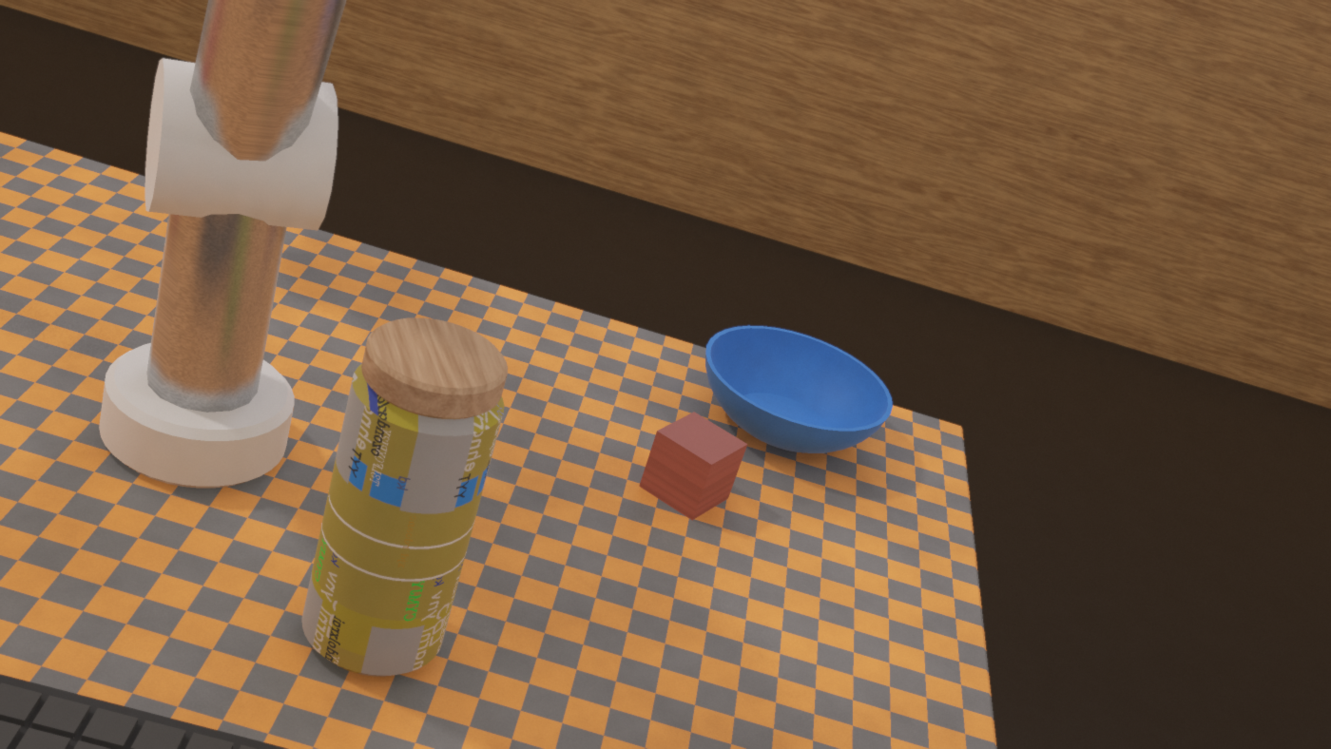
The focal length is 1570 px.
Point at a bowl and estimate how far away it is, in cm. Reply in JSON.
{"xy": [795, 389], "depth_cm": 102.6}
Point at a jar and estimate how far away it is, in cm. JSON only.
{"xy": [404, 495], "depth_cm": 64.2}
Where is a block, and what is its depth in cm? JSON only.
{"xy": [692, 465], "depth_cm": 86.4}
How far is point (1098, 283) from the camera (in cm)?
362.4
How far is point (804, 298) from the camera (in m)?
3.416
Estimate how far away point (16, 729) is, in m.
0.592
